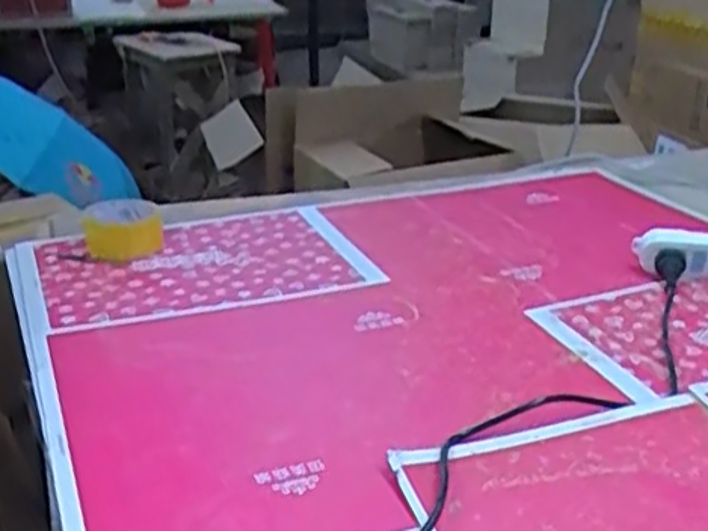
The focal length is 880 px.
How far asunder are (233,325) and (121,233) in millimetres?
240

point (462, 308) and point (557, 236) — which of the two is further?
point (557, 236)

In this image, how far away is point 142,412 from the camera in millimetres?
799

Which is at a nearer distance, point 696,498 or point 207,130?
point 696,498

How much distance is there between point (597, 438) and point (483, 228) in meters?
0.505

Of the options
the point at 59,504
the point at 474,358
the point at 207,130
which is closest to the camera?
the point at 59,504

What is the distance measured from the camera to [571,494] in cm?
71.9

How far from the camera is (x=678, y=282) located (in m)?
1.048

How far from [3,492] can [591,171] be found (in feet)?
3.296

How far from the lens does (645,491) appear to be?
720mm

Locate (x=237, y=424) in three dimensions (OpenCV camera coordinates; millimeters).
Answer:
(-103, 141, 777)

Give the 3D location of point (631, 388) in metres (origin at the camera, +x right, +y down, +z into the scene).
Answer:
(0.271, 0.120, 0.851)

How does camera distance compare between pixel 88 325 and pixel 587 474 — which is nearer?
pixel 587 474

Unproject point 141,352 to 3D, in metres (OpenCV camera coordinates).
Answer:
(-0.220, 0.090, 0.912)

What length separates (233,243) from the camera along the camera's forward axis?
1153 millimetres

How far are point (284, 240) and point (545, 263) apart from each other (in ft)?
1.110

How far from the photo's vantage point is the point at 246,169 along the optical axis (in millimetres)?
2003

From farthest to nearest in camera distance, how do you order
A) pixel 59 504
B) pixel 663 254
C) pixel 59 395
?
pixel 663 254 → pixel 59 395 → pixel 59 504

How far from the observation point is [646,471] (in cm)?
74.3

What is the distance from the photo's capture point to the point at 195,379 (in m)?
0.850

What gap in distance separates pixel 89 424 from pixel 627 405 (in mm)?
488

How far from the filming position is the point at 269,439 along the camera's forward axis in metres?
0.755

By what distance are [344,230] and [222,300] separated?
0.855 feet
